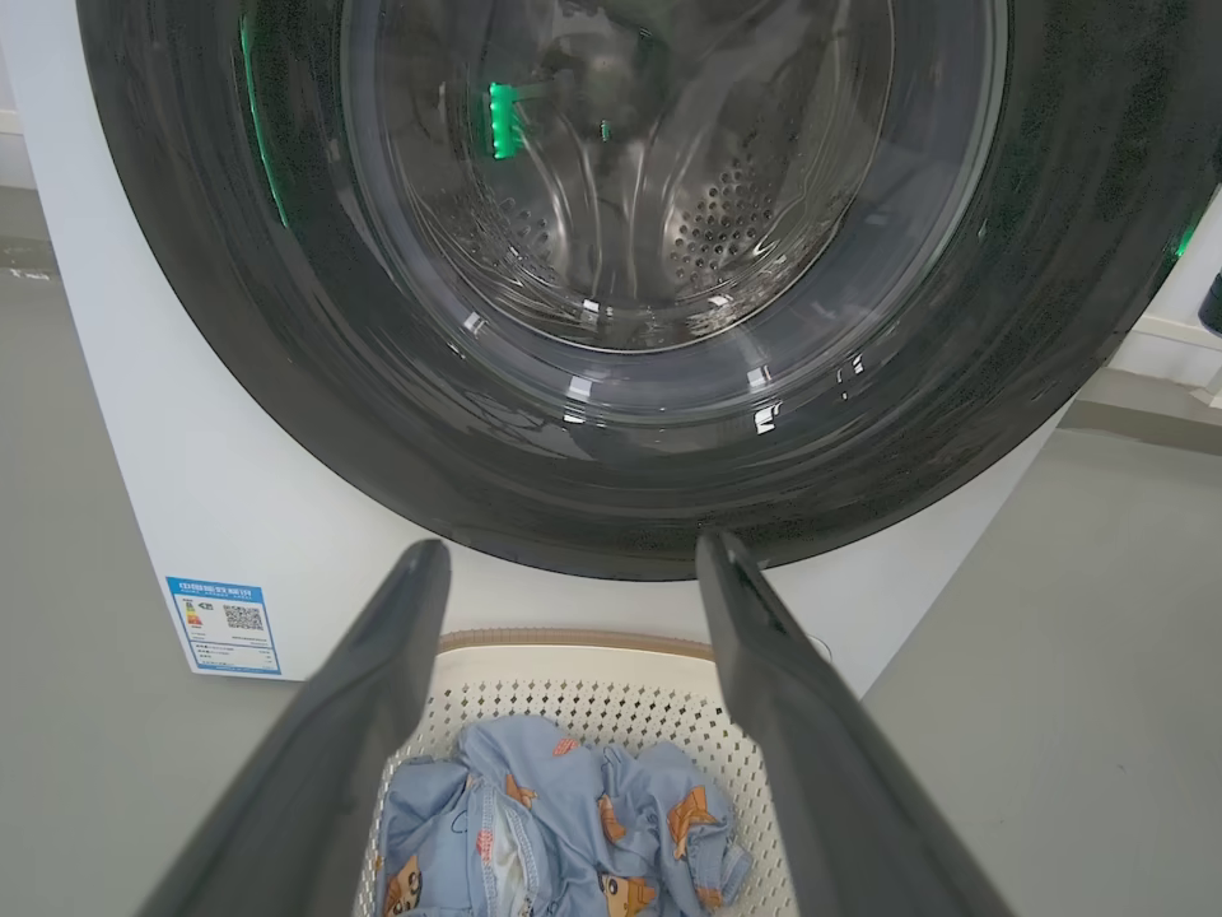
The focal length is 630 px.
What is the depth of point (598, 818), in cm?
40.6
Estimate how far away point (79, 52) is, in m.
0.249
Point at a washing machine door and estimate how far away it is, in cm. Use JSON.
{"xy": [377, 408], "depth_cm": 32.9}
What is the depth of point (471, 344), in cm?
35.3
